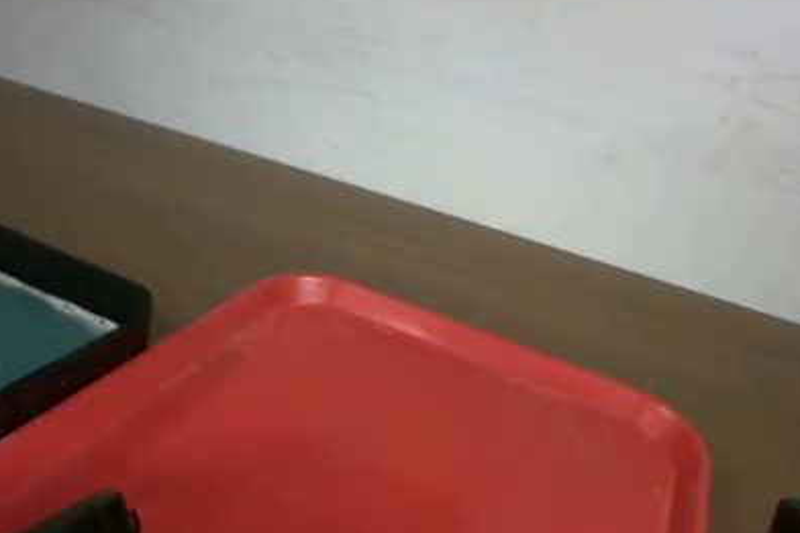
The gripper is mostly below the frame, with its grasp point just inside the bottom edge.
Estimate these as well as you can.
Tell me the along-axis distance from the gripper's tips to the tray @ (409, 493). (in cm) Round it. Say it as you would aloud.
nineteen centimetres
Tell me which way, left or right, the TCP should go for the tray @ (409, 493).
left
